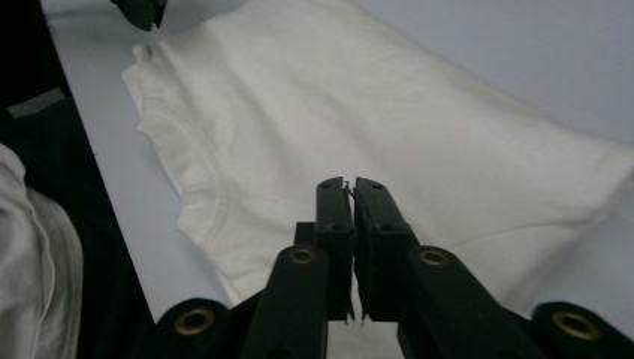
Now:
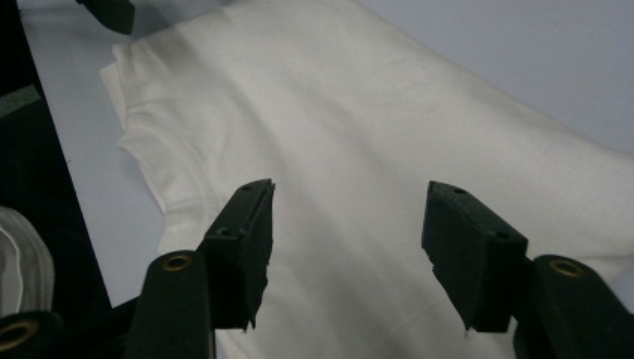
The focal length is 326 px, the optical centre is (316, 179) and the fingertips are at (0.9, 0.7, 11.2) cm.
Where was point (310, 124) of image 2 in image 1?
[309, 115]
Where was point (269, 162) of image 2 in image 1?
[273, 149]
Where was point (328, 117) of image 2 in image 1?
[325, 108]
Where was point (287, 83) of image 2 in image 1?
[289, 78]
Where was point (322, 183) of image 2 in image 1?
[319, 166]
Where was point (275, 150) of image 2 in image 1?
[279, 138]
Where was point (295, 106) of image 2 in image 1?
[296, 100]
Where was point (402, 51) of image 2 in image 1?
[394, 48]
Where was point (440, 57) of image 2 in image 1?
[428, 52]
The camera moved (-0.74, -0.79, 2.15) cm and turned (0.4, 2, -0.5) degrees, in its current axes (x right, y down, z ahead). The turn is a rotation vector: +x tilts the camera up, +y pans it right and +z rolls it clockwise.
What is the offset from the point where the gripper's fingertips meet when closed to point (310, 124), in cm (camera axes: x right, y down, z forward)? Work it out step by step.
In image 1: (309, 115)
Lens distortion: small, but the parallax is too slight for a reliable depth
Estimated depth ~ 18.3 cm
Right of the camera = (x - centre x) * depth / focal length = (310 - 316) * 18.3 / 326 = -0.3 cm
Down from the camera = (y - centre y) * depth / focal length = (124 - 179) * 18.3 / 326 = -3.1 cm
From the fingertips = (right, down, depth) - fingertips = (-0.3, -3.1, 18.3) - (0.9, 0.7, 11.2) = (-1.2, -3.8, 7.1) cm
Would the fingertips close on that exact spot? no
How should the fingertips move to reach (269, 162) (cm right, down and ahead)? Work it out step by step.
In image 1: (273, 149)
Lens distortion: small
With the camera's turn undone = (273, 149) rotated by (-0.4, -2, 0.5) degrees = (262, 151)
Shift in y = 151 - 162 = -11 px
Pixels from centre = 151 - 179 = -28 px
Depth = (focal length * move down - pixels from centre * move ahead) / shift = (326 * (-0.79) - (-28) * 2.15) / (-11) = (-257.54 - (-60.2)) / (-11) = -197.34 / (-11) = 17.9 cm
Right of the camera = (x - centre x) * depth / focal length = (269 - 316) * 17.9 / 326 = -2.6 cm
Down from the camera = (y - centre y) * depth / focal length = (162 - 179) * 17.9 / 326 = -0.9 cm
From the fingertips = (right, down, depth) - fingertips = (-2.6, -0.9, 17.9) - (0.9, 0.7, 11.2) = (-3.5, -1.6, 6.7) cm
Would the fingertips close on that exact spot? no
